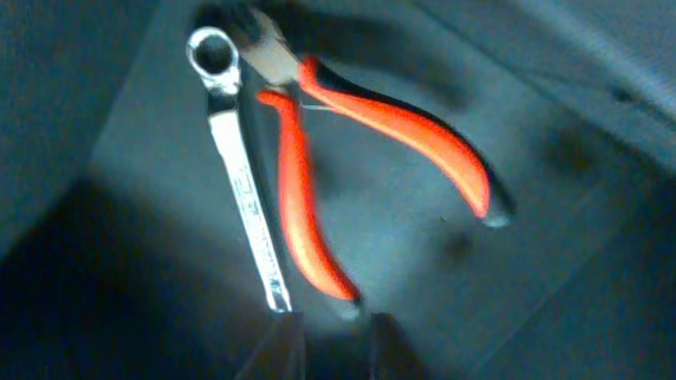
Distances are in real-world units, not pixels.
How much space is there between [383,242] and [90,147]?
0.125 meters

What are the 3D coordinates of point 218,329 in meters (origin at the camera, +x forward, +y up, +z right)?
(0.209, -0.064, -0.055)

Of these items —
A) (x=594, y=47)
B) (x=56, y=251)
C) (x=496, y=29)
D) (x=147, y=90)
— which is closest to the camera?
(x=594, y=47)

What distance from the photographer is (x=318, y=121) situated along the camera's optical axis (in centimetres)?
17.0

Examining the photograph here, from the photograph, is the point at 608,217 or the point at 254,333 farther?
the point at 254,333

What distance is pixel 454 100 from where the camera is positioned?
16.3 centimetres

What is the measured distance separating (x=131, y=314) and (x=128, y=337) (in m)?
0.012

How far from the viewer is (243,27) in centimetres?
15.7

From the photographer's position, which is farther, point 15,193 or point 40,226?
point 40,226

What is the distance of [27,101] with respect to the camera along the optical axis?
0.121 meters

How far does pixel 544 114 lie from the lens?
0.163 metres

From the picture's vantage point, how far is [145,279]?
20.2cm

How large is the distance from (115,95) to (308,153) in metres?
0.078

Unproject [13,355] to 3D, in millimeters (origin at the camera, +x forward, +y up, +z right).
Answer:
(160, -58, -115)

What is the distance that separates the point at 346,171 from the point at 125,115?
0.089 metres

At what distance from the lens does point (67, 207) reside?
189 mm

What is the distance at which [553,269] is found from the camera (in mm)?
187

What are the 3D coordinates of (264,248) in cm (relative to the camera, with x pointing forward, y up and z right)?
(19.0, -2.5, -3.1)

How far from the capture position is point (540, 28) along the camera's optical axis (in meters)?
0.087

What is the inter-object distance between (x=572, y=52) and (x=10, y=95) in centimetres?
13.2

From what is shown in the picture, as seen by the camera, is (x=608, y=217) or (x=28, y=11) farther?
(x=608, y=217)

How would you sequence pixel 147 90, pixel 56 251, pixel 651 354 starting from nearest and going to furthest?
pixel 651 354, pixel 147 90, pixel 56 251
